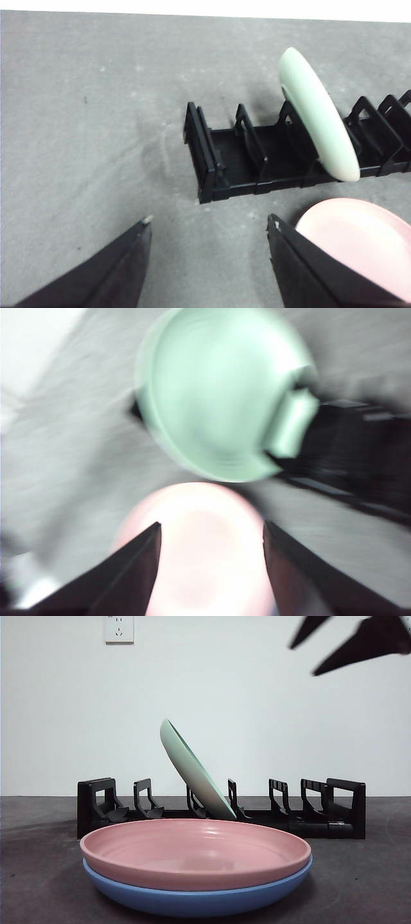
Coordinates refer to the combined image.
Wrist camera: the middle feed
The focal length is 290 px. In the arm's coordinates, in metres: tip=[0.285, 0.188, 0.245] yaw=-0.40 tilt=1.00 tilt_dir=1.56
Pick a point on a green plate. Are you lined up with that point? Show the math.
Green plate: pixel (225, 392)
Spot straight below the gripper: (321, 586)
Offset right in the picture: about -0.051 m
Offset up in the picture: about 0.199 m
Picture right, in the arm's axes = (cos(yaw), sin(yaw)) = (cos(-0.40), sin(-0.40)) = (0.921, -0.389)
Picture up, in the arm's axes = (-sin(yaw), cos(yaw)) = (0.389, 0.921)
Move = offset right * picture right + offset up * picture up = -0.051 * (0.921, -0.389) + 0.199 * (0.389, 0.921) = (0.030, 0.203) m
Goal = tip + move = (0.285, 0.188) + (0.030, 0.203) = (0.315, 0.391) m
Distance to move = sqrt(0.030^2 + 0.203^2) = 0.205 m
Lined up (within 0.02 m)? 0.205 >= 0.02, so no
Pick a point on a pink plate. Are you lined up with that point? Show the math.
Pink plate: pixel (200, 546)
Spot straight below the gripper: (321, 586)
Offset right in the picture: about -0.133 m
Offset up in the picture: about 0.051 m
Picture right, in the arm's axes = (cos(yaw), sin(yaw)) = (cos(-0.40), sin(-0.40)) = (0.921, -0.389)
Picture up, in the arm's axes = (-sin(yaw), cos(yaw)) = (0.389, 0.921)
Move = offset right * picture right + offset up * picture up = -0.133 * (0.921, -0.389) + 0.051 * (0.389, 0.921) = (-0.103, 0.099) m
Goal = tip + move = (0.285, 0.188) + (-0.103, 0.099) = (0.182, 0.287) m
Distance to move = sqrt((-0.103)^2 + 0.099^2) = 0.143 m
Lined up (within 0.02 m)? 0.143 >= 0.02, so no
